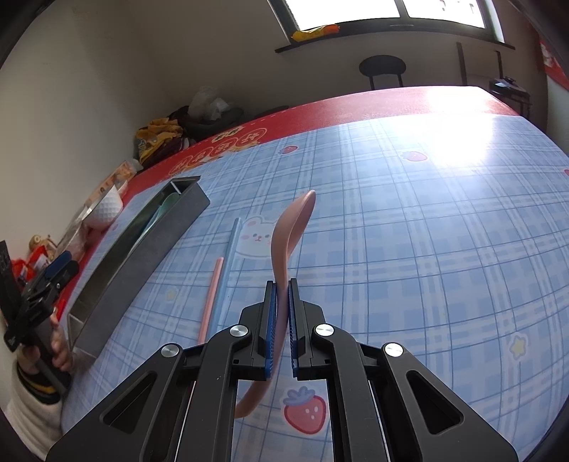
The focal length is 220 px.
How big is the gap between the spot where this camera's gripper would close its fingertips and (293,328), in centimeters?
4.7

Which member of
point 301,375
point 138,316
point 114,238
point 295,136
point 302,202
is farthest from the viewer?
point 114,238

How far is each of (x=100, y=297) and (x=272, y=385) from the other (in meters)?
0.208

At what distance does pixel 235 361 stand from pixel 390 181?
0.196 meters

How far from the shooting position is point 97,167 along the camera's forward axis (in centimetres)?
71.9

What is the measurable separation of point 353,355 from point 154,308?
0.205 meters

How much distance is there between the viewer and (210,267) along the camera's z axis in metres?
0.202

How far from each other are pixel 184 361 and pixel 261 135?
1.388 ft

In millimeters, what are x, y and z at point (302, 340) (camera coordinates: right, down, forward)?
(8, 39, 74)

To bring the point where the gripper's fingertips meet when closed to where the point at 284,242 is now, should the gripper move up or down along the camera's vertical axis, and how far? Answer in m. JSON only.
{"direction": "up", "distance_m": 0.033}

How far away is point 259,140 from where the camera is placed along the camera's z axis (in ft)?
1.295

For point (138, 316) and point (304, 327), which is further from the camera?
point (138, 316)

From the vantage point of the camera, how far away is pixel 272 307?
9.4cm

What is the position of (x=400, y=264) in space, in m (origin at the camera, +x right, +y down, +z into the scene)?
(0.081, 0.019, 0.132)

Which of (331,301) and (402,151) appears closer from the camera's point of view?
(331,301)

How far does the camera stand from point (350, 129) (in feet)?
0.958

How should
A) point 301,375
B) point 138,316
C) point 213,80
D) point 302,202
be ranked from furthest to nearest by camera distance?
point 213,80, point 138,316, point 302,202, point 301,375

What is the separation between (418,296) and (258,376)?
10.4 centimetres

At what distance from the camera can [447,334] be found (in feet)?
0.290

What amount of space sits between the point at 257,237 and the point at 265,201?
0.053 meters

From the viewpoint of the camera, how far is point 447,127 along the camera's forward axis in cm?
21.3

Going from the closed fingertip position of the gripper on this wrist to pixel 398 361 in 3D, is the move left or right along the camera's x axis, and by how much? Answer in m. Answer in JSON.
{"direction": "right", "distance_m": 0.039}

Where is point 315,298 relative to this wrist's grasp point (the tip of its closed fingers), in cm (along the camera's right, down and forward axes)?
(2.2, 0.5, 1.3)

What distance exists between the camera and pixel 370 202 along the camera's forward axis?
7.09 inches

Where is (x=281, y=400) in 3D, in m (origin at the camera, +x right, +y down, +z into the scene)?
(0.001, 0.095, 0.101)

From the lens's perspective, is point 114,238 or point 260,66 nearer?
point 114,238

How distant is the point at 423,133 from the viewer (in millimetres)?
223
